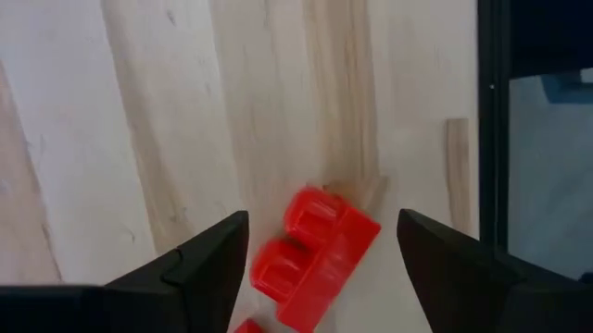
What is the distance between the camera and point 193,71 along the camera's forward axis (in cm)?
14.2

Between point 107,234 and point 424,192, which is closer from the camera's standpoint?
point 107,234

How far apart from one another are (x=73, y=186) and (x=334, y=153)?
5.08 inches

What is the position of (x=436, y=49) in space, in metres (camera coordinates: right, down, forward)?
(0.076, -0.066, 0.164)

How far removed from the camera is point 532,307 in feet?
0.171

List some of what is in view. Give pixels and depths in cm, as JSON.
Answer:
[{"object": "red brick", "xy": [315, 256], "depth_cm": 13.8}]

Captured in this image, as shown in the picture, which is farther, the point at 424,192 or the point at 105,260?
the point at 424,192

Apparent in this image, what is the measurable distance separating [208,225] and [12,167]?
9.1cm

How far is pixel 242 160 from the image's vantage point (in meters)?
0.154

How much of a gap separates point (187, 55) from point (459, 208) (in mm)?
177

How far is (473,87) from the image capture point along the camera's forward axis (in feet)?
0.566

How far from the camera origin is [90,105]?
13.7cm

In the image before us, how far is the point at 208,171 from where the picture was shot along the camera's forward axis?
5.99 inches

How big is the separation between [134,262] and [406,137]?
160 millimetres

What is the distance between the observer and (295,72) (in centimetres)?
15.2

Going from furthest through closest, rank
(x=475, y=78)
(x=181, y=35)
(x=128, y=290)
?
(x=475, y=78), (x=181, y=35), (x=128, y=290)

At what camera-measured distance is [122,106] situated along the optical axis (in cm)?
13.9

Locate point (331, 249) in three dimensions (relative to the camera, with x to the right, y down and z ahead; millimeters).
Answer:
(15, 37, 137)
